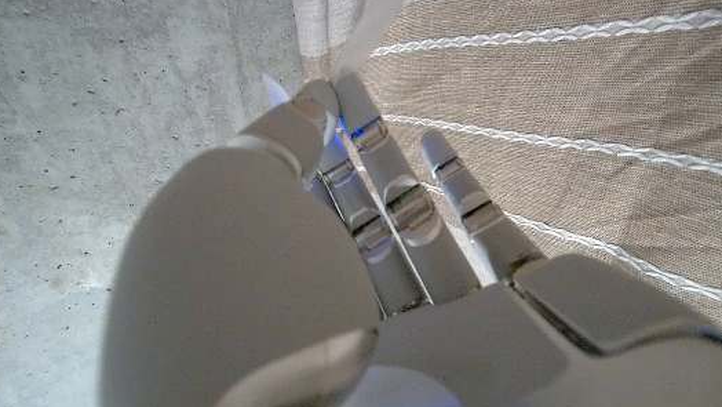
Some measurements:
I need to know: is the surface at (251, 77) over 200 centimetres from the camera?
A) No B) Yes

A

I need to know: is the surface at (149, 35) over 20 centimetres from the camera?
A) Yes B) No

A

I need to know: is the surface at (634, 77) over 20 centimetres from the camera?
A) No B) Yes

B

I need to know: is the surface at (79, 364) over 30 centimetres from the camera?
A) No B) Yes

B

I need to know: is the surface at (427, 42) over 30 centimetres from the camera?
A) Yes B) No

A

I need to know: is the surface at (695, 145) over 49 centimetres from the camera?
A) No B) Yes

A

